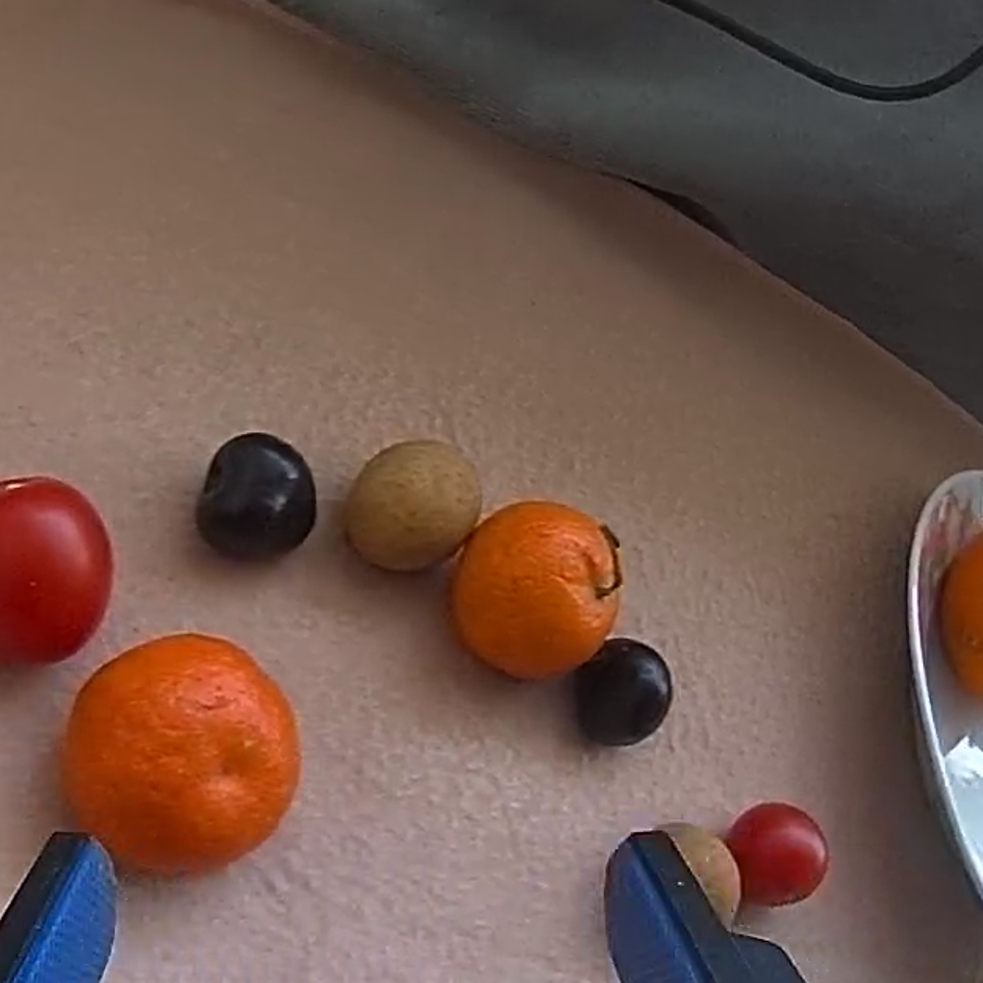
[request] If the arms must not cross, with one working from the image's left and the other from its right, which object goes to the left arm, the cherry tomato near (25, 551) or the large orange near (183, 743)?
[reply] the cherry tomato
[request] If a scanner moves across this frame right to left, which of the large orange near (183, 743) or the cherry tomato near (25, 551) gets scanned earlier?
[reply] the large orange
